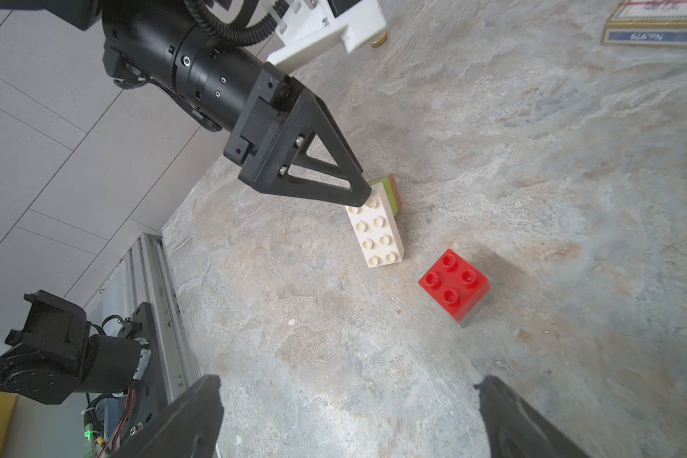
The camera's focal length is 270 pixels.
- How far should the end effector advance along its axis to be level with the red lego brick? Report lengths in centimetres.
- ~8.2 centimeters.
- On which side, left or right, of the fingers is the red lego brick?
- Right.
